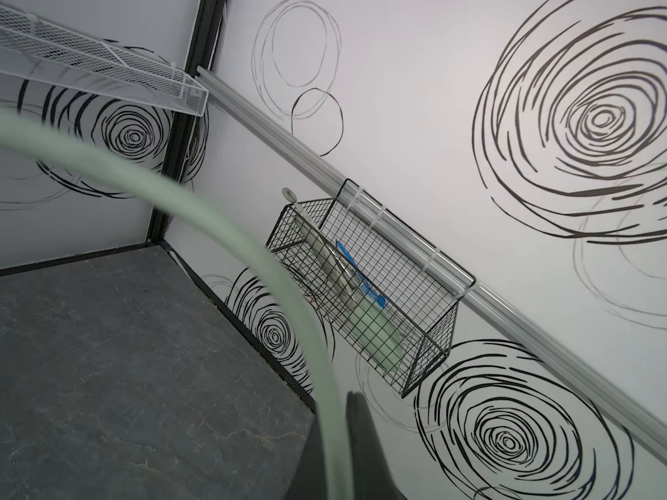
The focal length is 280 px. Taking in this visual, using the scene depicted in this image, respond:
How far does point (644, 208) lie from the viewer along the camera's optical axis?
340 millimetres

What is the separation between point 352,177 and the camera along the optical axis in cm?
52.2

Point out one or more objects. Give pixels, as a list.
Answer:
- pale cable [234, 242]

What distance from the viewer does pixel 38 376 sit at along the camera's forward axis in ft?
1.421

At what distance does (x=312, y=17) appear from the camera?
0.498 metres

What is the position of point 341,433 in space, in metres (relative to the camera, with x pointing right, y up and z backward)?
(0.002, -0.047, -0.076)

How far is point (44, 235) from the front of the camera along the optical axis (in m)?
0.590

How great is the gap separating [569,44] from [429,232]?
283 millimetres

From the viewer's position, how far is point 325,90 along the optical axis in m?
0.514

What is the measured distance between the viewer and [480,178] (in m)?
0.420

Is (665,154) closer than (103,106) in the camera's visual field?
Yes

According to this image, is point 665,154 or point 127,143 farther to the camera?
point 127,143

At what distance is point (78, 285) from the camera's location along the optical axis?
0.566 m

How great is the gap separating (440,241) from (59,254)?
2.639 ft

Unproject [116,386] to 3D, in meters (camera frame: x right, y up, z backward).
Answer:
(-0.358, -0.211, -0.471)

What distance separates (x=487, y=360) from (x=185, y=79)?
76.2 cm

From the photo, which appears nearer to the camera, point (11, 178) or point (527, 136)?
point (527, 136)

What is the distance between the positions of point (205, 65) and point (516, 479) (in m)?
0.966
